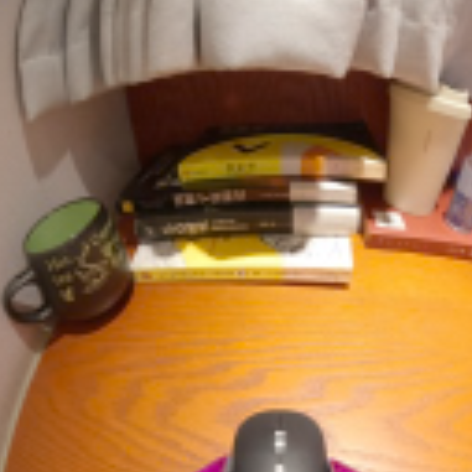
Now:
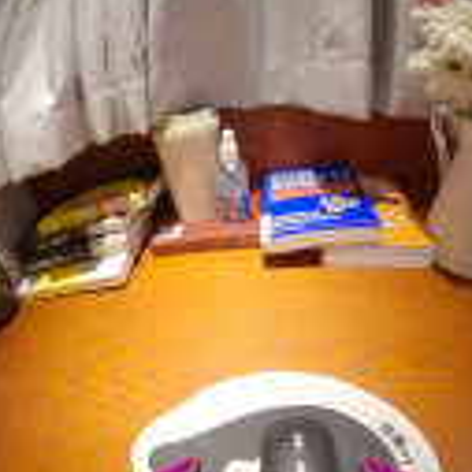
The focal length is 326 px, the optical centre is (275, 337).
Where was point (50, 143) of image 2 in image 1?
[337, 32]
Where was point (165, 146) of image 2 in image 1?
[425, 115]
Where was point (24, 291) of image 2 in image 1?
[145, 266]
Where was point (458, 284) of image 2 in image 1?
out of view
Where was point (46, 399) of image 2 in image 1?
hidden
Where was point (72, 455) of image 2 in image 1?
out of view
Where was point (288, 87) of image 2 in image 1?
out of view
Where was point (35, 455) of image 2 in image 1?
out of view
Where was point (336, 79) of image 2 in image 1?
out of view
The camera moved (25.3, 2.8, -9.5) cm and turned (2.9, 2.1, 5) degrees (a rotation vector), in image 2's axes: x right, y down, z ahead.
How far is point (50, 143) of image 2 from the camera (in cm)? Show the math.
Match in image 1: (337, 32)
Lens distortion: too large to triangulate
Estimated depth ≈ 22.9 cm
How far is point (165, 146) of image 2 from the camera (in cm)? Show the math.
Match in image 1: (425, 115)
Lens distortion: too large to triangulate
Estimated depth ≈ 34.3 cm
